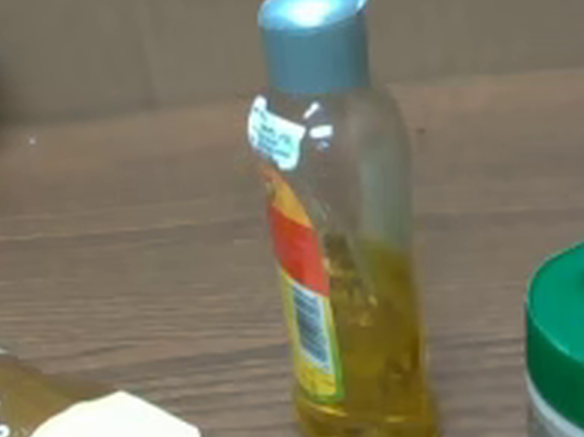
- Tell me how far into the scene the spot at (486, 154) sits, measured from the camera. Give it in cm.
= 53.4
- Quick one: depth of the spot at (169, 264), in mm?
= 479
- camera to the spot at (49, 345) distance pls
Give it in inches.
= 17.1
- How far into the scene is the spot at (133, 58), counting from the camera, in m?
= 0.634
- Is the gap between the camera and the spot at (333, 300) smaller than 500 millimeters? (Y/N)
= Y
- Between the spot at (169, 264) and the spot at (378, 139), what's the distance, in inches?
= 8.1
